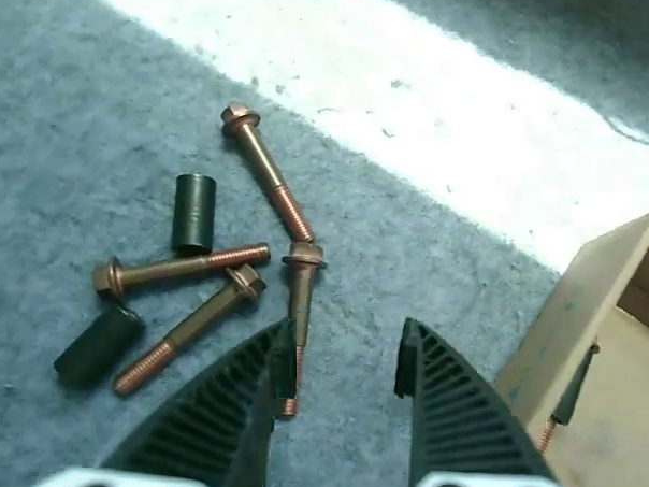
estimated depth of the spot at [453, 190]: 9.7 inches
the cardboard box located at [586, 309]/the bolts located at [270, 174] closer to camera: the cardboard box
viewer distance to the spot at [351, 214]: 9.3 inches
